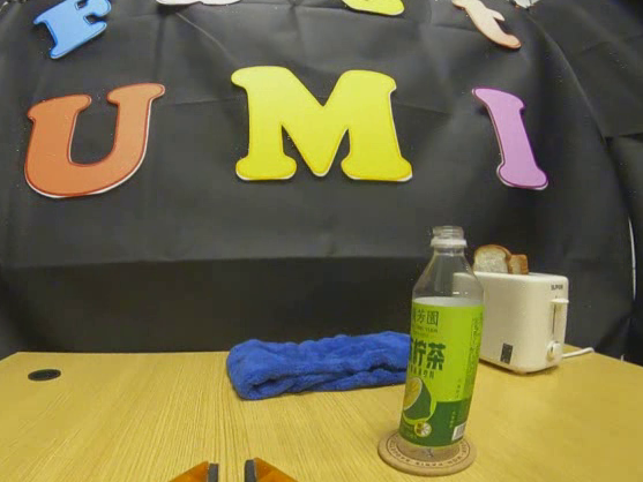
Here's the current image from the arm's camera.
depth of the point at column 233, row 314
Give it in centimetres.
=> 59.1 cm
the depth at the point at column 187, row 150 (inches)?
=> 24.7 in
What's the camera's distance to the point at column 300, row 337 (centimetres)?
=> 61.1 cm
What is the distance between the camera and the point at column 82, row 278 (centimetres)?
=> 53.9 cm
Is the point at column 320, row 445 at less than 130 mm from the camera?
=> no
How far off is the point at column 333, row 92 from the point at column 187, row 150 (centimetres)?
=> 31.8 cm
